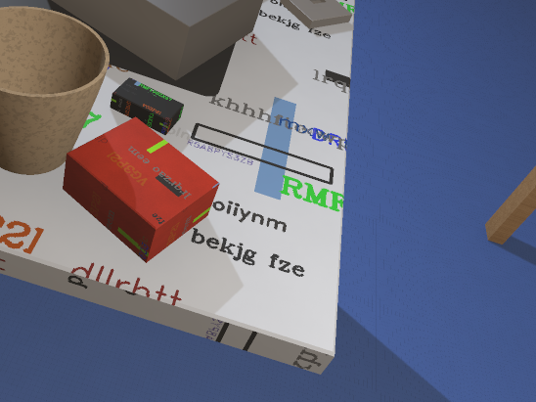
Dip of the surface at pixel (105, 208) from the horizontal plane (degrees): 90
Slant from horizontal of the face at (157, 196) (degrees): 0
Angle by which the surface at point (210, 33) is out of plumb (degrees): 0
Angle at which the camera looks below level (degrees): 44
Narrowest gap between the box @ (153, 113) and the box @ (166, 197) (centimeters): 3.6
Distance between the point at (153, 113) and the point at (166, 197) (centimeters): 11.3
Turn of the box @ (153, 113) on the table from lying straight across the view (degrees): 21
